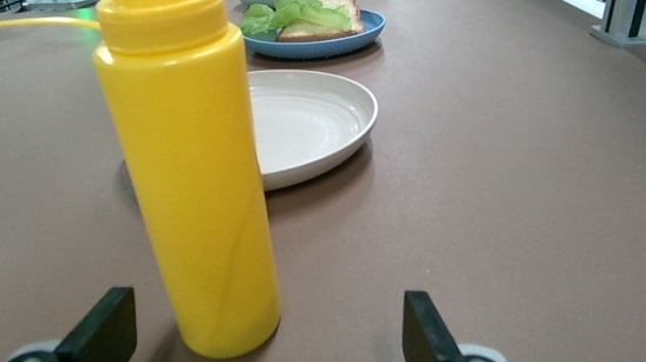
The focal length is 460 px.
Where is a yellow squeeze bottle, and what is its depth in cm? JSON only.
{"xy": [171, 58], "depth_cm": 12.7}
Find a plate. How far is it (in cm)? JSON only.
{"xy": [315, 117], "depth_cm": 39.1}
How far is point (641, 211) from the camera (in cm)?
25.7
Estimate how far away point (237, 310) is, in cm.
17.8
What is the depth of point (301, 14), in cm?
62.3
